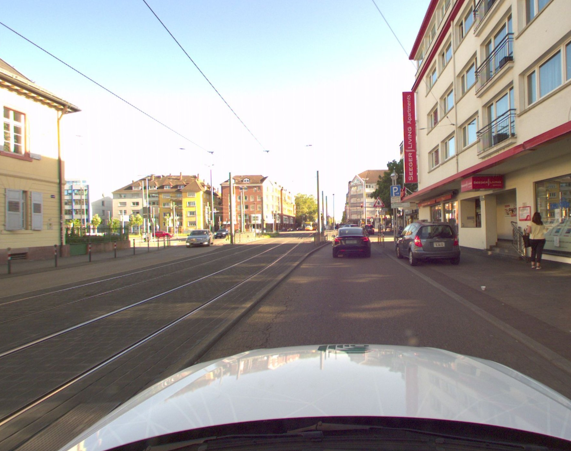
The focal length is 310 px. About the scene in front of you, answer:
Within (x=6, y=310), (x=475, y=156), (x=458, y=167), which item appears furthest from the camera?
(x=458, y=167)

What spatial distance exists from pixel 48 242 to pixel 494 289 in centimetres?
2241

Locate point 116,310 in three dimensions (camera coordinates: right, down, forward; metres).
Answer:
(-3.03, 1.55, 6.45)

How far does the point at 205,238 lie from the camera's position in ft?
94.0

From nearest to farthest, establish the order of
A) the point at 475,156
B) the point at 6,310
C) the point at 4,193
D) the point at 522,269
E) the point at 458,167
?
the point at 6,310 → the point at 522,269 → the point at 475,156 → the point at 458,167 → the point at 4,193

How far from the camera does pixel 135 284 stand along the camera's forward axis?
950 centimetres

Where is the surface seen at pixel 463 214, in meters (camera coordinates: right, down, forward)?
(9.83, -0.60, 15.82)

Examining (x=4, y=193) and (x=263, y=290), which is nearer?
(x=263, y=290)

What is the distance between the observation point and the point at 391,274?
30.3 feet

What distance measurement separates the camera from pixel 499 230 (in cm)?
1528

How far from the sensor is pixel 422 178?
2362 cm

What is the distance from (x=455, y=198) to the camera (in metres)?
16.6

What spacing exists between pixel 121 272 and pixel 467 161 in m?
16.1

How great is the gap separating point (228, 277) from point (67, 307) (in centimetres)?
394

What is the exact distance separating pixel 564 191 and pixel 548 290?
671 cm

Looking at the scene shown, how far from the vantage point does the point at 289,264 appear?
12.2 metres

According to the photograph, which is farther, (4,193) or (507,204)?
(4,193)

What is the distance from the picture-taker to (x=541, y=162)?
350 inches

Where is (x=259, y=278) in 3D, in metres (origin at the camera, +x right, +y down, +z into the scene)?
(-0.66, 1.49, 9.22)

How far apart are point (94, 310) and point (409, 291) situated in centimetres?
636

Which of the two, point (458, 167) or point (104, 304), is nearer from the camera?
point (104, 304)

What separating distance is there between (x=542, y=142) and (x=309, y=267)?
809cm

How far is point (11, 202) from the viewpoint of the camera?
1818cm
